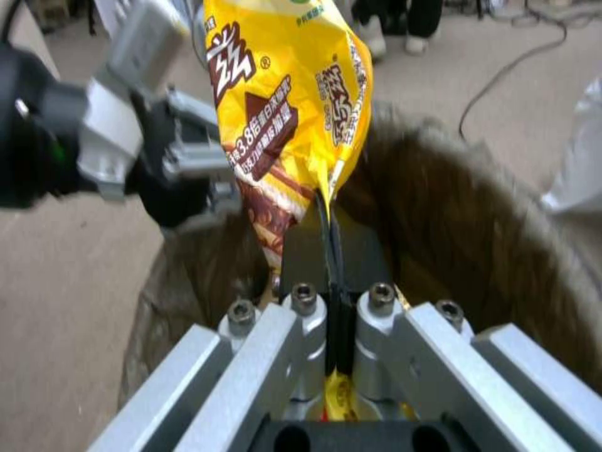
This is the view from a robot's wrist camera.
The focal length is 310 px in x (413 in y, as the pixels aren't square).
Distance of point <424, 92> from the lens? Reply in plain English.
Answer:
1260 mm.
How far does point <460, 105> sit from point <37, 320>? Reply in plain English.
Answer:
Roughly 1447 mm.
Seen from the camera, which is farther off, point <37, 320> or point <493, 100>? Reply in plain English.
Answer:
That would be point <493, 100>.
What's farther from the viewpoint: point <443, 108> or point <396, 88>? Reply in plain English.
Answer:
Point <396, 88>.
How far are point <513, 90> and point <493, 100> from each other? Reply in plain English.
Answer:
Looks like 105 mm.
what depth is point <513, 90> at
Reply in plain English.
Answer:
It's about 1144 mm away.
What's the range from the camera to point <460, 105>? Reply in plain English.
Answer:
Somewhere near 1141 mm.
